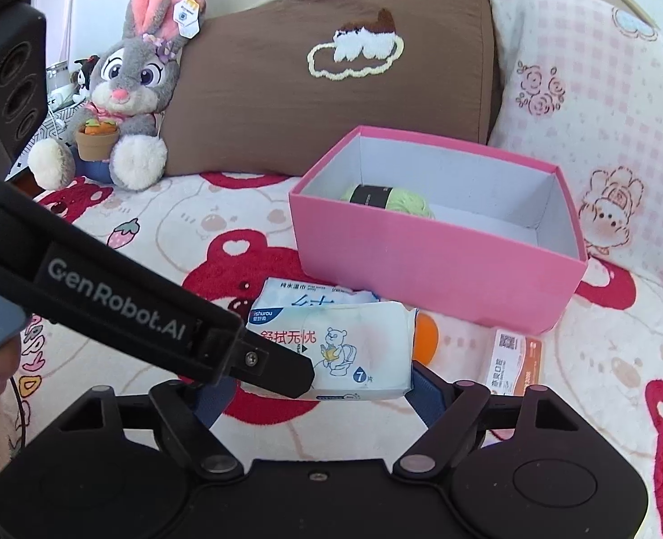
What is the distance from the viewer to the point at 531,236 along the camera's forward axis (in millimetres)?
415

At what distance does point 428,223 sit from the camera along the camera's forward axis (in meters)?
0.270

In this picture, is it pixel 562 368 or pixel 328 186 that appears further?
pixel 328 186

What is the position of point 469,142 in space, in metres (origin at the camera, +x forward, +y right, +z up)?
(0.422, 0.195, 0.182)

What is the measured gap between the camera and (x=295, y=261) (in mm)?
404

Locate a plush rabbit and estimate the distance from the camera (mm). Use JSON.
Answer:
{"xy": [127, 97], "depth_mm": 503}

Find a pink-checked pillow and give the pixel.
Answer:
(591,114)

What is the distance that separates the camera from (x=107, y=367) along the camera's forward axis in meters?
0.284

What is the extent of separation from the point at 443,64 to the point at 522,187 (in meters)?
0.197

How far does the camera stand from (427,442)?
0.061 meters

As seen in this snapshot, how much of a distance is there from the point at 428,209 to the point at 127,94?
58.9cm

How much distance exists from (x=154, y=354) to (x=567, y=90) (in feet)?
1.633

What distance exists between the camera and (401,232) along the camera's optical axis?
0.947ft

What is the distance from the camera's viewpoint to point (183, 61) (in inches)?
22.61

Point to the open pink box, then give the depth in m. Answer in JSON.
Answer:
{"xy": [433, 267], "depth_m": 0.300}

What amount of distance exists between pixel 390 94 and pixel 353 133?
8.1cm

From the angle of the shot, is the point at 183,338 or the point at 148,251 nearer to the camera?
the point at 183,338

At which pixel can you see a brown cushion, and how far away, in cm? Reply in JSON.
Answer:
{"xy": [321, 91], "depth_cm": 45.7}

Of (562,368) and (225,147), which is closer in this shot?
(562,368)

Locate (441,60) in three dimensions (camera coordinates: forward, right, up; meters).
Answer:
(0.373, 0.151, 0.286)

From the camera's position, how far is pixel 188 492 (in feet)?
0.145
